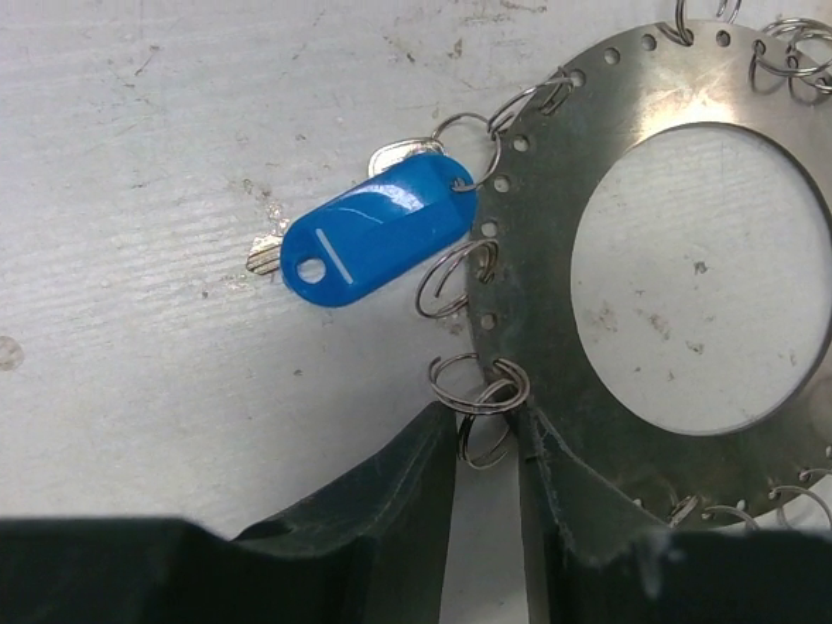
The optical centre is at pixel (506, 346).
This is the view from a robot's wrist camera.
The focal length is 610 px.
**Question:** Compute the position of the blue tag relative to the camera in inches. Axis convention: x right, y down, z forward.
**Answer:** [-1.0, -1.2, 5.6]

